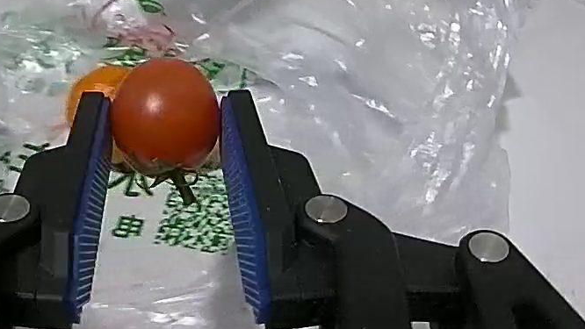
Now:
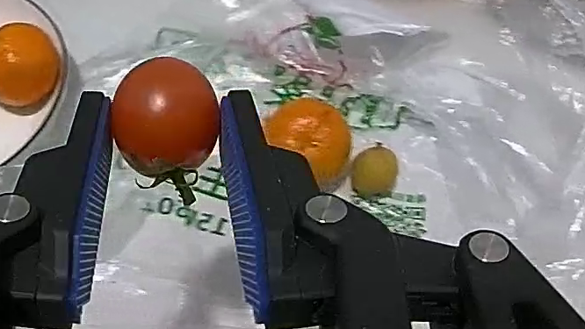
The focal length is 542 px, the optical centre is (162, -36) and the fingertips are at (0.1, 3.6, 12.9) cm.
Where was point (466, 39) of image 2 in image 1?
out of view
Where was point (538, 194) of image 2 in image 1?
[392, 154]
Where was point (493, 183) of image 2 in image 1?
[345, 145]
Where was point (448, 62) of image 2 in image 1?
[294, 13]
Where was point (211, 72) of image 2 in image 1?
[47, 52]
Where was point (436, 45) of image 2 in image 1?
out of view
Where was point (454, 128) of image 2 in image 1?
[295, 86]
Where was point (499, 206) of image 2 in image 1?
[353, 172]
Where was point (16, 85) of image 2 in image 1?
out of view
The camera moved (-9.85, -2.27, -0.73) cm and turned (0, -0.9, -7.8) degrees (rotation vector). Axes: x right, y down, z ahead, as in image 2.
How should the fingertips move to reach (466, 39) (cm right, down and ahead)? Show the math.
Match in image 1: out of view, so can't triangulate
Depth by eye: about 25.2 cm
Right of the camera: about 16.1 cm
Down from the camera: about 4.0 cm
Offset = (right, down, depth) - fingertips = (16.1, 4.0, 25.2) - (0.1, 3.6, 12.9) = (16.0, 0.4, 12.3) cm
Would closing now pinch that exact spot? no
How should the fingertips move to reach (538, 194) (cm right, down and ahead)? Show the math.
Match in image 1: (392, 154)
Lens distortion: too large to triangulate
Depth by eye: about 20.1 cm
Right of the camera: about 18.5 cm
Down from the camera: about 11.3 cm
Offset = (right, down, depth) - fingertips = (18.5, 11.3, 20.1) - (0.1, 3.6, 12.9) = (18.4, 7.7, 7.2) cm
Would closing now pinch that exact spot? no
